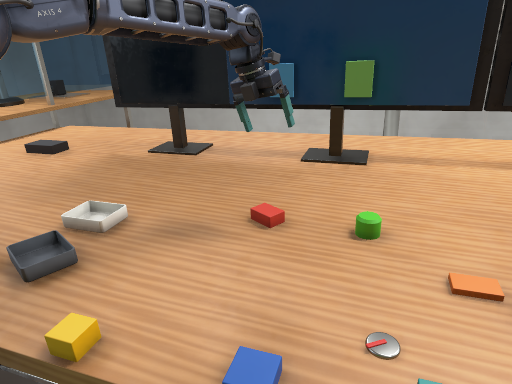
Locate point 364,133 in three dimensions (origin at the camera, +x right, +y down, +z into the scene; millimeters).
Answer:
(1490, -803, 4837)

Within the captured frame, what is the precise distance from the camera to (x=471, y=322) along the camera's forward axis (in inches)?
23.05

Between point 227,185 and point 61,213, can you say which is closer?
point 61,213

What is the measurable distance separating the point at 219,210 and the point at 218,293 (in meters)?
0.384

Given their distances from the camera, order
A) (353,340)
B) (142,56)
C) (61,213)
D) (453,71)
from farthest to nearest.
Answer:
(142,56) > (453,71) > (61,213) > (353,340)

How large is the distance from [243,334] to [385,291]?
28.4 centimetres

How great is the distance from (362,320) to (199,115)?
5271 millimetres

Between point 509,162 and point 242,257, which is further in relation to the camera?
point 509,162

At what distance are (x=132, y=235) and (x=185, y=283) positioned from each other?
27.8 cm

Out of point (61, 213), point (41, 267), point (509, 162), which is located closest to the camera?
point (41, 267)

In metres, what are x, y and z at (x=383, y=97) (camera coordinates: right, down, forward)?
(0.475, -0.352, 1.312)

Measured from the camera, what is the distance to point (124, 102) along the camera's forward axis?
1694 mm

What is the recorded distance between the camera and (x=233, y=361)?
49.9cm

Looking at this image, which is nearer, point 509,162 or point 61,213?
point 61,213

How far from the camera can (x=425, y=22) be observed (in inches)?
46.61

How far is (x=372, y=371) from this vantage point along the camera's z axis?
19.93 inches

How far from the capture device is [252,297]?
668mm

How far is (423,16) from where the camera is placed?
3.870 ft

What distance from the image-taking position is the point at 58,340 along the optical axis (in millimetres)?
536

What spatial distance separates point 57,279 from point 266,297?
451mm

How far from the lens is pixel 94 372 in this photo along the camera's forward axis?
0.525 meters

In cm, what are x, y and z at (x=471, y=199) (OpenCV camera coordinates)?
(63.3, 2.2, 103.4)

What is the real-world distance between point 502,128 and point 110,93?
460.0cm
